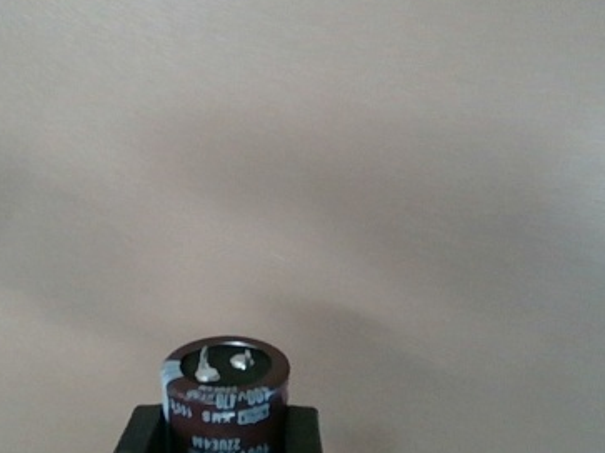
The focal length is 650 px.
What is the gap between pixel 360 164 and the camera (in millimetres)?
232

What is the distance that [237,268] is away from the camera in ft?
0.787

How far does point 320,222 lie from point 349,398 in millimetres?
72

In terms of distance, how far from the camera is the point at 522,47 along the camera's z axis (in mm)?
223

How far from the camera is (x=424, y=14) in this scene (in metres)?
0.220

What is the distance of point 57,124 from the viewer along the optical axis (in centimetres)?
22.4

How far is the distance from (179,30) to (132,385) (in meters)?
0.136

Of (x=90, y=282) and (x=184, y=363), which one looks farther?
(x=90, y=282)

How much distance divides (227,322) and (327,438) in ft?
0.208

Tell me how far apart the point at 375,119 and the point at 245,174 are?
0.050 metres

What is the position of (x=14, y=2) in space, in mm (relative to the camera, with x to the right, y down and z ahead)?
(-98, -77, 213)

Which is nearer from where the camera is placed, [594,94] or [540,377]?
[594,94]

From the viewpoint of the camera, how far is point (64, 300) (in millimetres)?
241

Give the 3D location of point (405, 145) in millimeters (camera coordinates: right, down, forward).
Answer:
(36, -29, 231)

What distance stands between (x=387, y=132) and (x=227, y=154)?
0.057m

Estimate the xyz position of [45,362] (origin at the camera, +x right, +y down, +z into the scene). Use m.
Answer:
(-0.100, 0.053, 0.247)

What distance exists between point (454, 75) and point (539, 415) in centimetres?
13.7

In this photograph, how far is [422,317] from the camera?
0.811ft

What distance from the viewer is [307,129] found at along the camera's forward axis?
228 mm

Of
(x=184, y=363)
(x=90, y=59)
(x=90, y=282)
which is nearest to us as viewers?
(x=184, y=363)

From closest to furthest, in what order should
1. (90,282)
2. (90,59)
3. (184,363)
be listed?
(184,363) → (90,59) → (90,282)

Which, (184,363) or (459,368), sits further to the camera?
(459,368)

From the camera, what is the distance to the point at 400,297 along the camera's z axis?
245 mm
